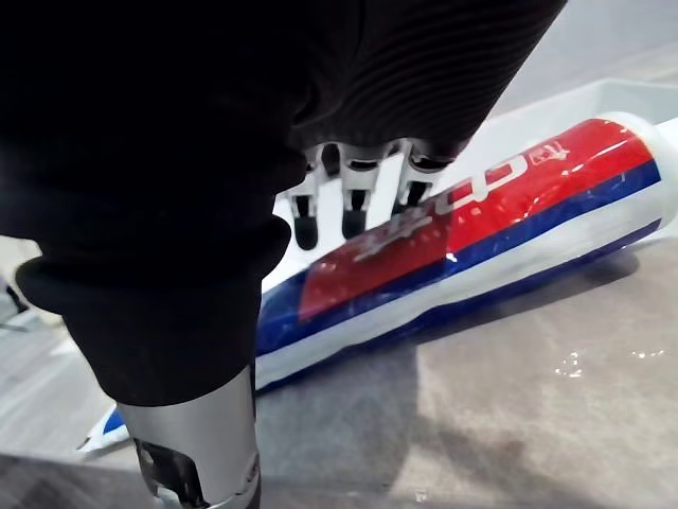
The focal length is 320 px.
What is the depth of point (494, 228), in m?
0.115
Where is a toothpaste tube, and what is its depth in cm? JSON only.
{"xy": [594, 188], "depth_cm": 10.8}
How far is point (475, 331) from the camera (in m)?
0.126
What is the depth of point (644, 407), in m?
0.080
